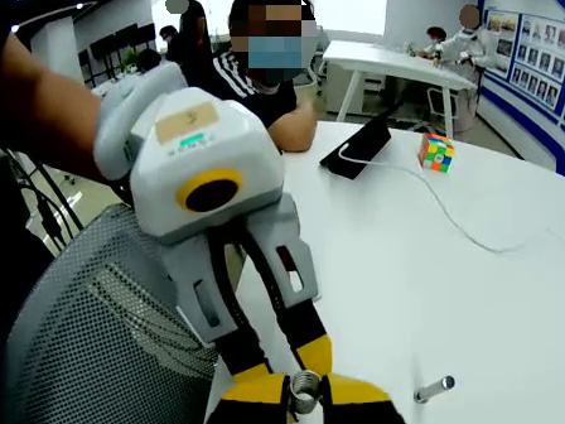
What's the 3D distance pixel (421,66) to pixel (344,321)? Use inches.

approx. 86.9 in

Which is nearer to the camera, would you say: pixel (290,265) or pixel (442,77)?

pixel (290,265)

Give the depth of pixel (384,94) relative to the camera. Use inches.

approx. 113.2 in

